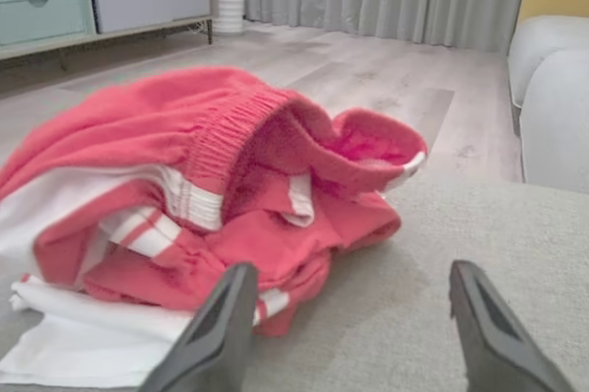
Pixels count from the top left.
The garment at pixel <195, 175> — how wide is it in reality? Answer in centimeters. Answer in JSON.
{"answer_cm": 11.4}
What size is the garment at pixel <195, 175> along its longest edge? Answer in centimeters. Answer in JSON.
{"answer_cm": 20.3}
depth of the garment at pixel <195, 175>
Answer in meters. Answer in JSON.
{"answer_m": 0.189}
